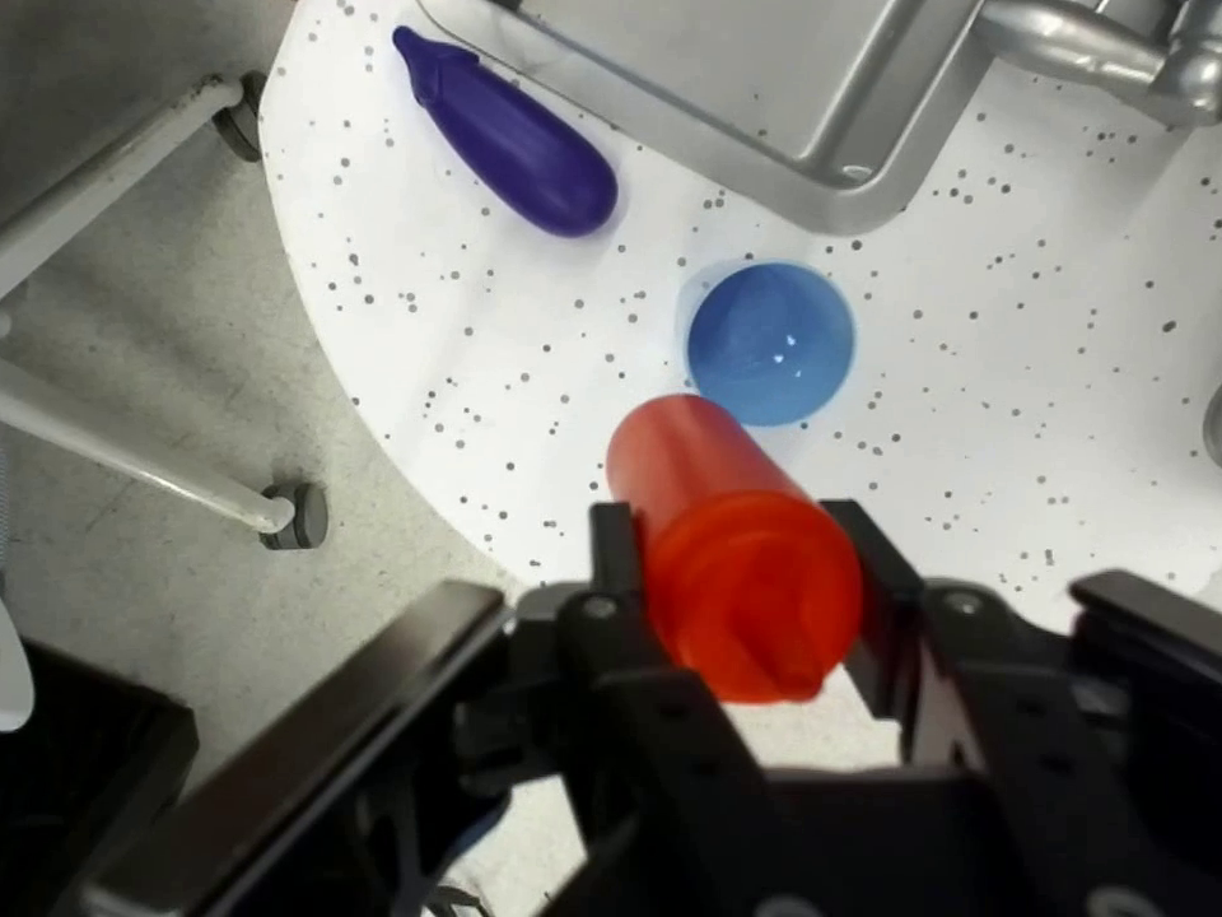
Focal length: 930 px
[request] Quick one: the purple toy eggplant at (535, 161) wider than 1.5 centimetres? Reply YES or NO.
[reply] YES
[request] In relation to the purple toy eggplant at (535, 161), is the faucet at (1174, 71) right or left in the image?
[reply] right
